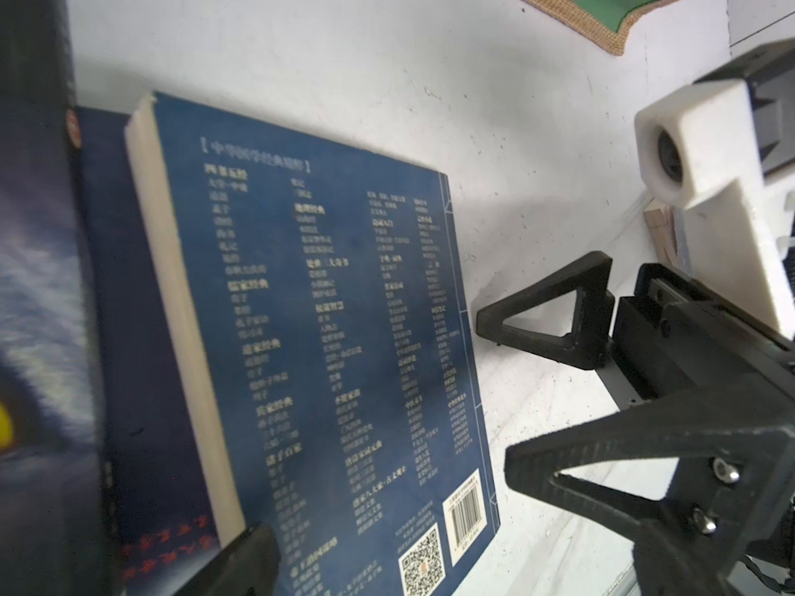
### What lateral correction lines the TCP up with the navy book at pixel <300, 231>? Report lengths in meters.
0.048 m to the left

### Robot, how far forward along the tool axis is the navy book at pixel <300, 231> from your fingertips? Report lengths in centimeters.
5.8 cm

